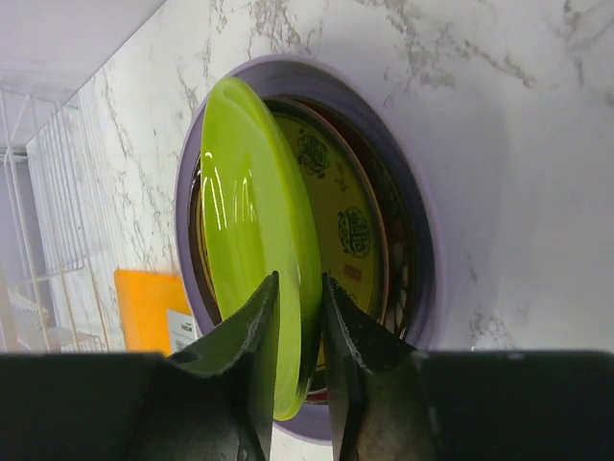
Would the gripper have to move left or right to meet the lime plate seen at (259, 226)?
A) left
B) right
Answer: A
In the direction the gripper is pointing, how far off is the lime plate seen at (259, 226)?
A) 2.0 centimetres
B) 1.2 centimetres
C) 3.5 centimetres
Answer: C
